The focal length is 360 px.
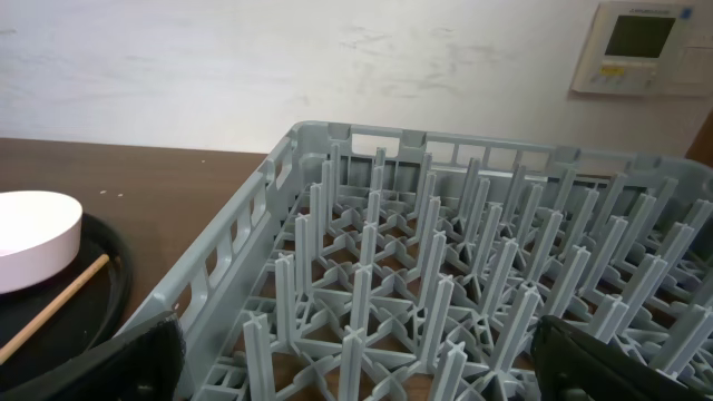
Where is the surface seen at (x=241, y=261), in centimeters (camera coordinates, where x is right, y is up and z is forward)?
(-9.0, -4.9, 28.9)

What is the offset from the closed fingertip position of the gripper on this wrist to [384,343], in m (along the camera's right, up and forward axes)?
(0.025, -0.080, 0.192)

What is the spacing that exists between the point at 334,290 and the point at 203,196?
0.262 metres

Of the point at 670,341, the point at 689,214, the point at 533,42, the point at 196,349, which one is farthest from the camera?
the point at 533,42

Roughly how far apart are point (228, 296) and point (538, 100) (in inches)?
21.89

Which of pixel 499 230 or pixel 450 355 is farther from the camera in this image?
pixel 499 230

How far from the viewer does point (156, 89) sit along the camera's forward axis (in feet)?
1.923

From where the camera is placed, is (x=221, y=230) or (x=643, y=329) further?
(x=643, y=329)

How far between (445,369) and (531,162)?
1.167 feet

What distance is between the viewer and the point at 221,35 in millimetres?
544

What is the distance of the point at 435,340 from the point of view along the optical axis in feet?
0.832

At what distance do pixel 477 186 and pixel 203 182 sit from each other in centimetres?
38.4

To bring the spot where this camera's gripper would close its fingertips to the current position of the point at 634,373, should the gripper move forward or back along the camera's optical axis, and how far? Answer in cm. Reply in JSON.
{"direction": "back", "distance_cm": 3.1}

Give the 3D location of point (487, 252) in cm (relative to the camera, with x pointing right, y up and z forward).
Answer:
(12.7, -5.0, 34.3)

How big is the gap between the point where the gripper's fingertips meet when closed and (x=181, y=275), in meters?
0.154

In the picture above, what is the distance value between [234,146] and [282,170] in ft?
0.875

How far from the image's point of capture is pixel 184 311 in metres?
0.244

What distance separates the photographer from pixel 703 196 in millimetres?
412

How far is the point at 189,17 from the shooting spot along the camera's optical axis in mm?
533

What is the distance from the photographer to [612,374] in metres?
0.067

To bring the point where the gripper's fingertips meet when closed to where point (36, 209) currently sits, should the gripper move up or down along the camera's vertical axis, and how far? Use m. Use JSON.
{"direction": "up", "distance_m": 0.024}

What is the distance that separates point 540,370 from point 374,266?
0.271 metres

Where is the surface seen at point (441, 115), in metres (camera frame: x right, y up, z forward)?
(0.146, 0.140, 0.599)

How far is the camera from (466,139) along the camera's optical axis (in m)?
0.460

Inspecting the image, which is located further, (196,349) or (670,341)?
(670,341)

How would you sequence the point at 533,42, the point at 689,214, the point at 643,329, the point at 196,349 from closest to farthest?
the point at 196,349 → the point at 643,329 → the point at 689,214 → the point at 533,42

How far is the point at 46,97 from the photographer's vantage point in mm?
595
